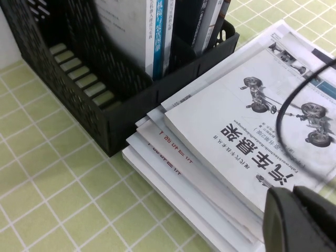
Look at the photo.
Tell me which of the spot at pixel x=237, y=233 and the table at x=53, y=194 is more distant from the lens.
table at x=53, y=194
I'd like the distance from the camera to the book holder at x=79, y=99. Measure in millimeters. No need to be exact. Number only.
430
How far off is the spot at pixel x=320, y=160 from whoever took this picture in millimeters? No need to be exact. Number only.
398
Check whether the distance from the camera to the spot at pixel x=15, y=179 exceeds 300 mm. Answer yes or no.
yes
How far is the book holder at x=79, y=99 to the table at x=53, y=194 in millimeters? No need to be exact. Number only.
132
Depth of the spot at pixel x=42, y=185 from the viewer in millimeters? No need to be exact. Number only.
438
